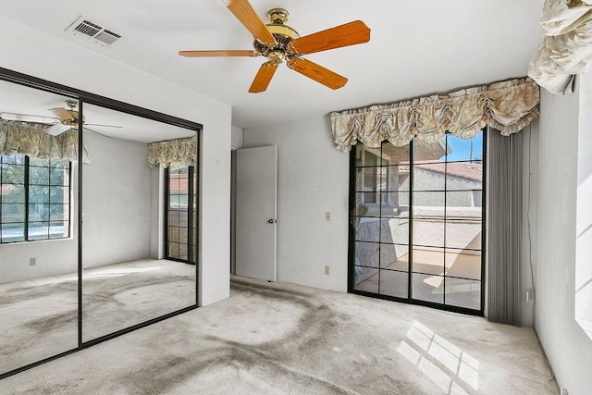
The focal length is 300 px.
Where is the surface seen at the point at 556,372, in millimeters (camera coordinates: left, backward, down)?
(-1733, -1998, 1164)

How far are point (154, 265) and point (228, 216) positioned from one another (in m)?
1.01

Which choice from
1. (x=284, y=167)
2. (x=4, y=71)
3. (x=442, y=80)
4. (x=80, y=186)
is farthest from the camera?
(x=284, y=167)

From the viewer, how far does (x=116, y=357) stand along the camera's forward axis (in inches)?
89.6

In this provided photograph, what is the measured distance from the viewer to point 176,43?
7.49 feet

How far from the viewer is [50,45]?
2.17 m

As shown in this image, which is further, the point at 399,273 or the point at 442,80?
the point at 399,273

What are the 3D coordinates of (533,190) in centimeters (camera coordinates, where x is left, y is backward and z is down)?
(-227, -287, -7)

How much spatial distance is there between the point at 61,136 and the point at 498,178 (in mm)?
3911

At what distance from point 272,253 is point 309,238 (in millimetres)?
637

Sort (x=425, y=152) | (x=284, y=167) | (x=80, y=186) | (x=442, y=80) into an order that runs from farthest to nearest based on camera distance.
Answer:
1. (x=284, y=167)
2. (x=425, y=152)
3. (x=442, y=80)
4. (x=80, y=186)

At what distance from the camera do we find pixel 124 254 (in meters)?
2.80

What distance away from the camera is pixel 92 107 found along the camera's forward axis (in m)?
2.47

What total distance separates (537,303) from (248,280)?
3.39 metres

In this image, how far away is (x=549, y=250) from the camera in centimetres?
225

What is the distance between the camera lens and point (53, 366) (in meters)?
2.13

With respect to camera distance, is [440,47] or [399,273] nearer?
[440,47]

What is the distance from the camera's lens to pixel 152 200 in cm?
302

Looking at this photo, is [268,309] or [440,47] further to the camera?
[268,309]

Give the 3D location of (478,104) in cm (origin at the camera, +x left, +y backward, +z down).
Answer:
(-181, -298, -93)

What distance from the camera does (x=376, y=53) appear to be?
2398 mm

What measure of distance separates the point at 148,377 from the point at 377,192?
9.74ft

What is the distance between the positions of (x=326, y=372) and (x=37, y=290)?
2.22 metres
